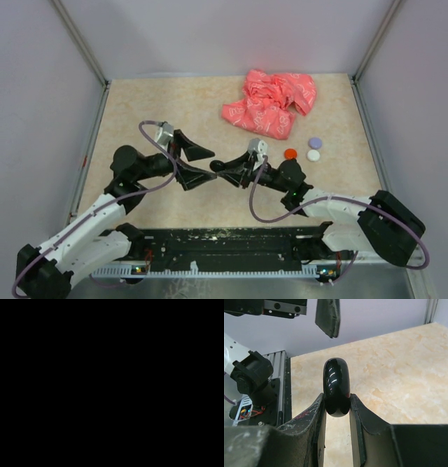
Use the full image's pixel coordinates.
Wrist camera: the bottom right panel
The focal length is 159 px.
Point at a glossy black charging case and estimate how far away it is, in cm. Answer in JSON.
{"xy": [336, 379], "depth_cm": 11.6}
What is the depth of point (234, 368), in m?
0.353
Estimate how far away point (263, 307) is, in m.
0.155
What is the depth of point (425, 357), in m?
0.548
